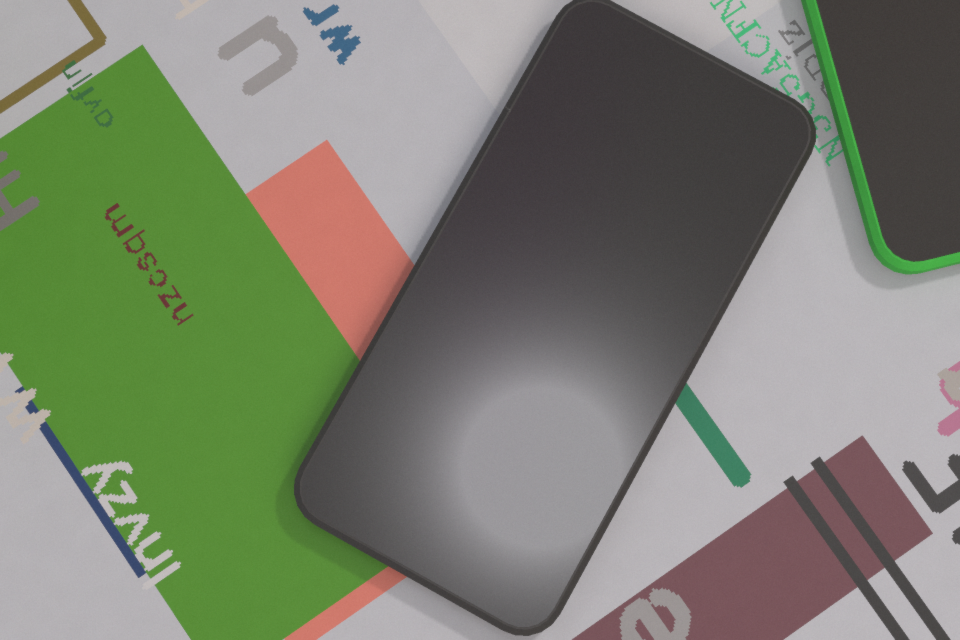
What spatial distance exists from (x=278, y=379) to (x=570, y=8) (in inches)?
4.45

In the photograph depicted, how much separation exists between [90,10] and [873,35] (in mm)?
189

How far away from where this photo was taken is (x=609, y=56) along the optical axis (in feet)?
1.565

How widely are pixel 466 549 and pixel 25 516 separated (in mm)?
105

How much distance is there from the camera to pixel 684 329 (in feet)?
1.536

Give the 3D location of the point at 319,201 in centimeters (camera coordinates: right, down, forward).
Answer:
(-3.9, -2.9, 48.1)

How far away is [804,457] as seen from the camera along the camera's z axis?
1.550ft

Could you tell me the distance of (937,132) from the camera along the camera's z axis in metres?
0.475

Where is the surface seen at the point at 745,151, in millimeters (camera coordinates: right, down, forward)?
(63, -40, 474)

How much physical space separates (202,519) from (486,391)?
0.074 metres

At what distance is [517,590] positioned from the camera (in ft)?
1.509

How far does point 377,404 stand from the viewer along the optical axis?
1.528 feet

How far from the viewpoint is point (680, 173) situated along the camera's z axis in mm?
473

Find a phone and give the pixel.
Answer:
(555, 315)

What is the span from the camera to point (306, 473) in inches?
18.25
